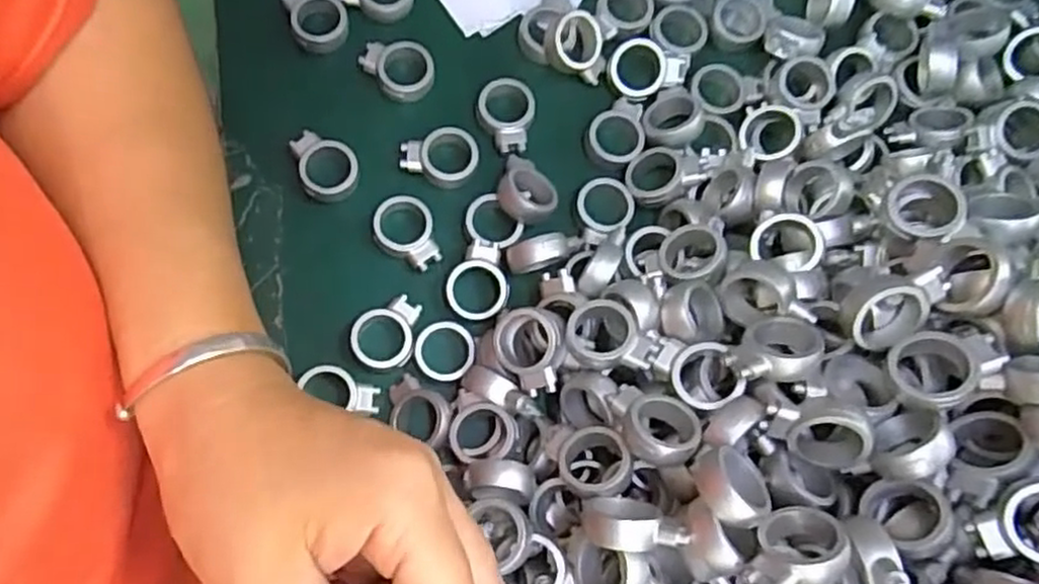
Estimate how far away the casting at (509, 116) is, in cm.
32.8
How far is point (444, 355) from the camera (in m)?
0.297
